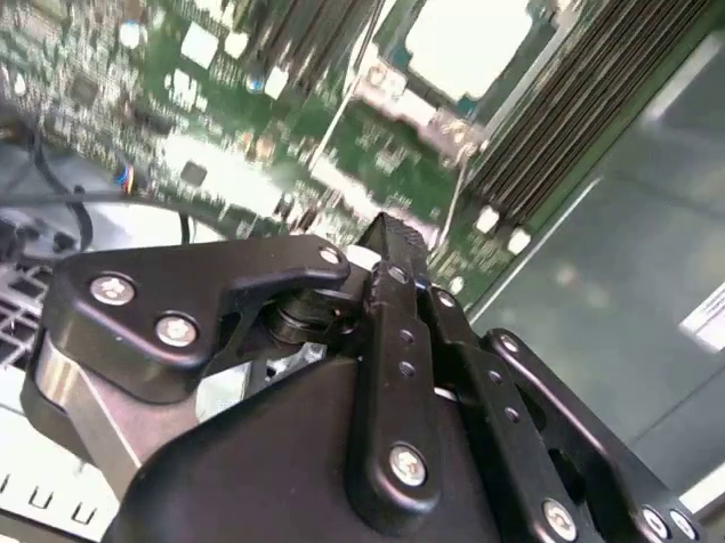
camera to the bright pale square at (473, 45) distance pls
I need it in inches. Leave out the unit. 7.7
camera to the point at (161, 64) distance pls
I need it in inches. Leave out the unit. 8.0
camera to the point at (490, 139) distance pls
I need it in inches. Leave out the unit. 8.6
camera to the point at (297, 286) distance pls
I need it in inches. Leave out the unit. 4.1
camera to the point at (418, 282) distance pls
I need it in inches. Leave out the unit. 5.4
camera to the point at (106, 219) distance pls
I need it in inches. Leave out the unit. 9.7
